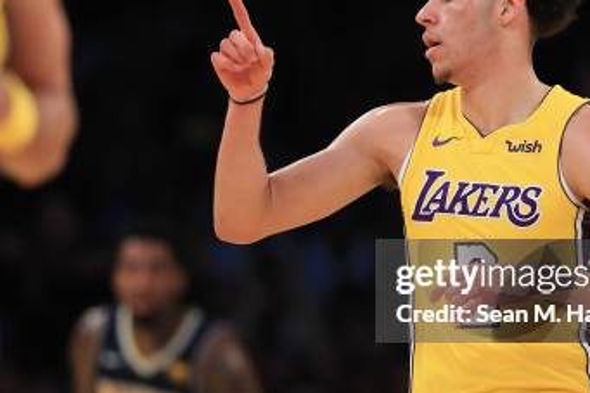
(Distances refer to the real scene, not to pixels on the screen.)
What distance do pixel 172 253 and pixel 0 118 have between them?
570 centimetres

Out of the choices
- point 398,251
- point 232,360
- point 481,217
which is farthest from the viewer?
point 232,360

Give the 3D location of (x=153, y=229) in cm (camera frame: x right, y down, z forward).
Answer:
(-53, 12, 1403)

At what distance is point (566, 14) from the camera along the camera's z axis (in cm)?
847

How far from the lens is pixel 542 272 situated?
25.1ft

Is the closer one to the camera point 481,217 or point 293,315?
point 481,217

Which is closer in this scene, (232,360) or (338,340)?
(232,360)

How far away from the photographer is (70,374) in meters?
19.6

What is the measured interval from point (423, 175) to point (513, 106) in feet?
0.92

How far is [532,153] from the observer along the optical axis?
793 cm

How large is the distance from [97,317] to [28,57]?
5.45 m

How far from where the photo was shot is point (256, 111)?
8.10m

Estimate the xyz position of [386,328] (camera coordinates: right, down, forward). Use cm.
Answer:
(26, 37, 1065)

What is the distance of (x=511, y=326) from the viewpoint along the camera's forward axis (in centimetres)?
771

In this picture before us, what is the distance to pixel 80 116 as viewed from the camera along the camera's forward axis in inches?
854

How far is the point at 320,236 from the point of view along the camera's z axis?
68.8ft

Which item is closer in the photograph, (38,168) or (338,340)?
(38,168)

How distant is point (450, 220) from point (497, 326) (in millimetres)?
293

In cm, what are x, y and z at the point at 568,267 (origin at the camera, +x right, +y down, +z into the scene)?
(56, 15, 775)

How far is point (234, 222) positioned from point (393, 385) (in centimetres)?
1066

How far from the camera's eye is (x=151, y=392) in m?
13.9

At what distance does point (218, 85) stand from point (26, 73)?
12.9m

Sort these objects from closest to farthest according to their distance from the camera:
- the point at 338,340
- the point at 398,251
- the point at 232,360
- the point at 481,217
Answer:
1. the point at 481,217
2. the point at 398,251
3. the point at 232,360
4. the point at 338,340
